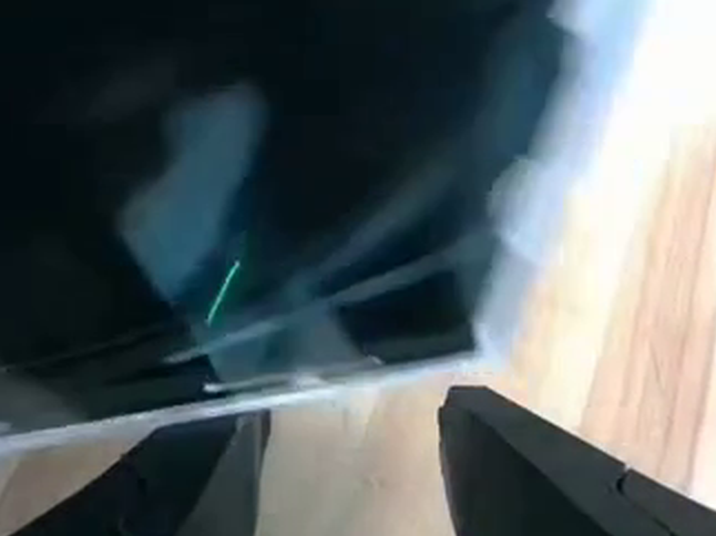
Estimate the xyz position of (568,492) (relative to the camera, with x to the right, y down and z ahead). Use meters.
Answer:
(0.020, 0.022, 0.071)

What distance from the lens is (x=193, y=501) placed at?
0.214 ft

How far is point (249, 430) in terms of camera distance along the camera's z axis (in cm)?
9.0

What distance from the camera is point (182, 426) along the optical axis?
0.084 metres

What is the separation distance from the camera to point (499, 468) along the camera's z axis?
0.273 feet

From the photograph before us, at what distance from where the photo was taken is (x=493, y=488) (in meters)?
0.085

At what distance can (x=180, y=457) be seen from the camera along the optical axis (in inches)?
2.93

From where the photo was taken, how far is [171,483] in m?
0.068

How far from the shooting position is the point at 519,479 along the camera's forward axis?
7.8 centimetres

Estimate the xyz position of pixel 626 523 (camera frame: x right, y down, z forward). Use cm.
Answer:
(2.3, 2.3, 6.5)

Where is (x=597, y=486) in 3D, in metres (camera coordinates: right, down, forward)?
(0.023, 0.022, 0.073)

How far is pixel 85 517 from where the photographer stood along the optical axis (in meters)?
0.061
